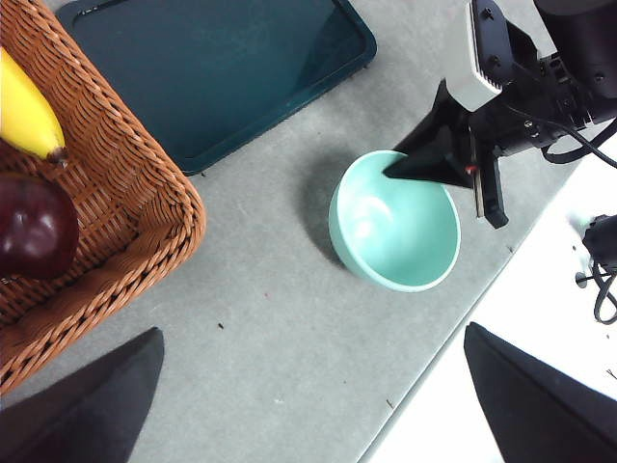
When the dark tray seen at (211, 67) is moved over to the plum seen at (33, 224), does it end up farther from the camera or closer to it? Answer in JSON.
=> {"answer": "closer"}
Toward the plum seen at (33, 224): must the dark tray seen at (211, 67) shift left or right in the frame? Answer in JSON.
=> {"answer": "left"}
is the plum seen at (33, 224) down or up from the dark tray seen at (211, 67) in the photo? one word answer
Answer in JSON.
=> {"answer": "down"}
